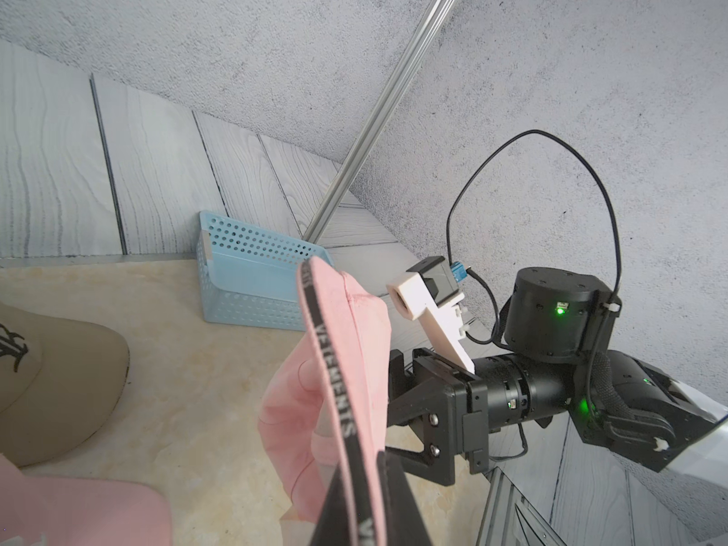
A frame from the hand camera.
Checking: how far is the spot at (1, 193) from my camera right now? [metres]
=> 0.36
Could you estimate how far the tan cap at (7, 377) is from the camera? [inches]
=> 11
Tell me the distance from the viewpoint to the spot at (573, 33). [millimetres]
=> 580
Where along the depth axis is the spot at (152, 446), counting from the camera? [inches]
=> 13
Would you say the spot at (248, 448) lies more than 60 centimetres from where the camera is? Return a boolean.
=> false
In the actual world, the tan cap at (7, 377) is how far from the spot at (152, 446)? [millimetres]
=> 145
